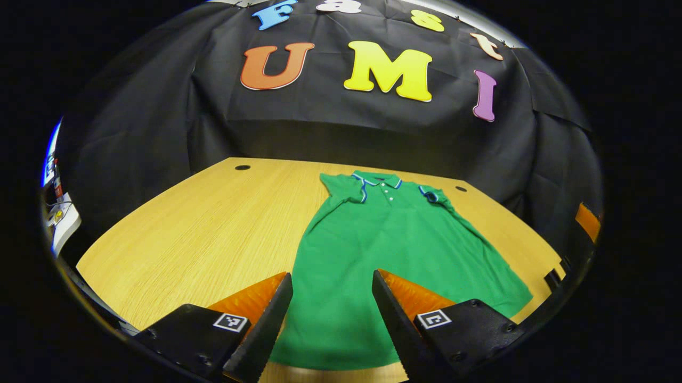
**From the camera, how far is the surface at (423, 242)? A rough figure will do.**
29 cm.

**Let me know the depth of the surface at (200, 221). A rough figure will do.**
26 cm.

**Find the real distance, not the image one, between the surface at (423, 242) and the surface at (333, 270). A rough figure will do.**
19 cm.

